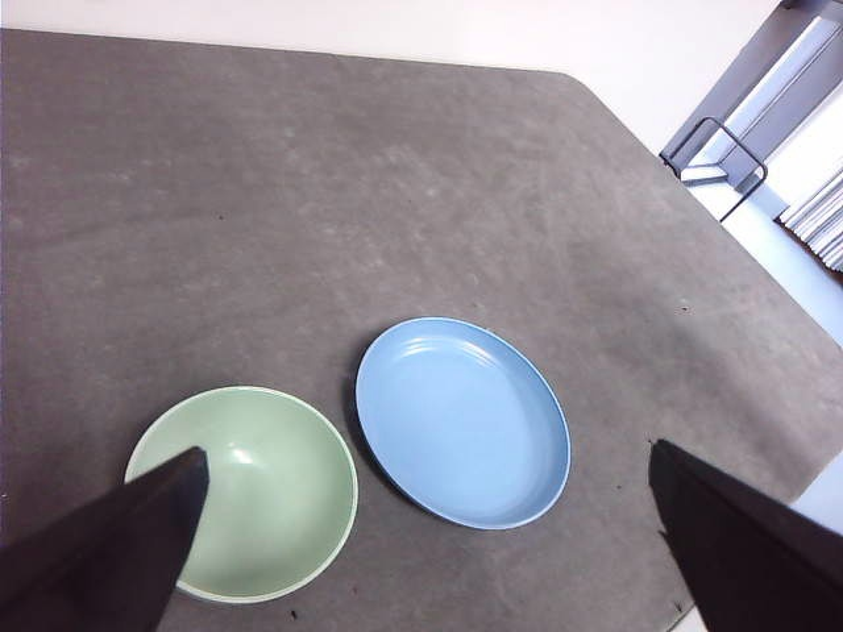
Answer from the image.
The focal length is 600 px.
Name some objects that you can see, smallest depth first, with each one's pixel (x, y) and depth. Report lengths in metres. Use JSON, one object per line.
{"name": "green bowl", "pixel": [282, 497], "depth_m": 0.417}
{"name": "blue plate", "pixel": [461, 421], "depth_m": 0.525}

